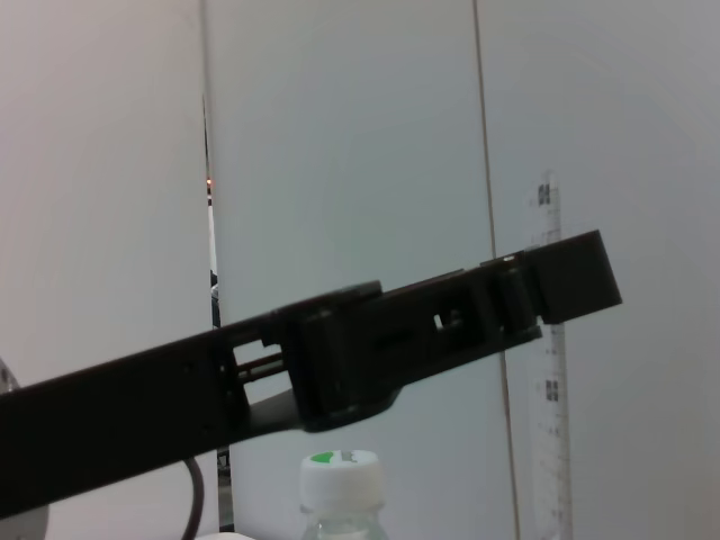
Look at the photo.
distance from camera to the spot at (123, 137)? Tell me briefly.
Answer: Measured from the camera, the spot at (123, 137) is 73.0 cm away.
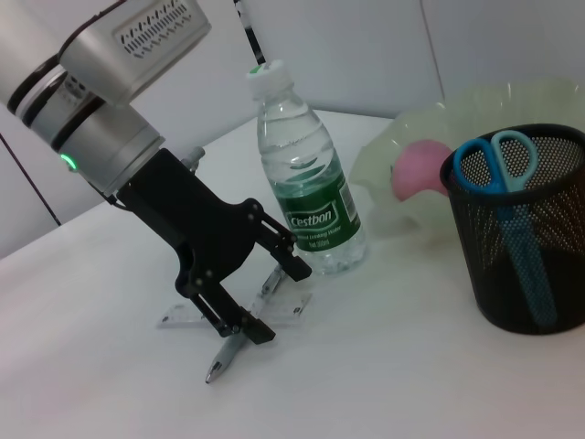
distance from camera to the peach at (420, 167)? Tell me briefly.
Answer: Measured from the camera, the peach at (420, 167) is 46.6 cm away.
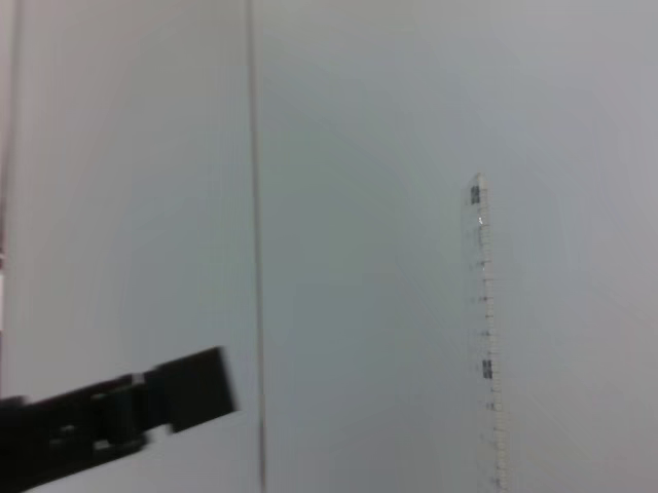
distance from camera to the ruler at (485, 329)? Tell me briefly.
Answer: Measured from the camera, the ruler at (485, 329) is 42.2 cm away.
